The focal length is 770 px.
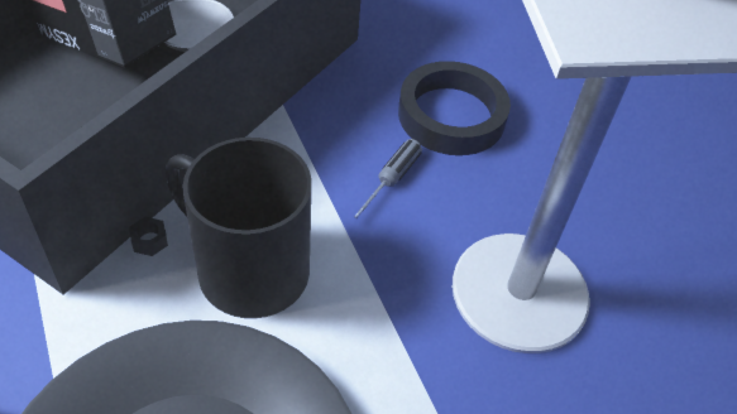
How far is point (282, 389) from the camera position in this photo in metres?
0.52

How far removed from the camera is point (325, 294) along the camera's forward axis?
1.915 ft

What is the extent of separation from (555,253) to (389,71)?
0.834 feet

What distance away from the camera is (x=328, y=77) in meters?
0.74

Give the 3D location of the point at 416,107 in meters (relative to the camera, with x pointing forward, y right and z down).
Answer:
(0.686, 0.043, -0.089)

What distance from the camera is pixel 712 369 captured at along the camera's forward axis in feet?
1.86

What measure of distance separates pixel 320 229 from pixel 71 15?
29.8cm

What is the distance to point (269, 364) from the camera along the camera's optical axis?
52.9cm

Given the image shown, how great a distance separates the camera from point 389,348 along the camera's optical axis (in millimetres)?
559

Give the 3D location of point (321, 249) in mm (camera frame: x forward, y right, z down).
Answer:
(610, -37, 34)

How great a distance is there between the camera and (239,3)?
0.80m

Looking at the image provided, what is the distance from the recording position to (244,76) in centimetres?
62.9
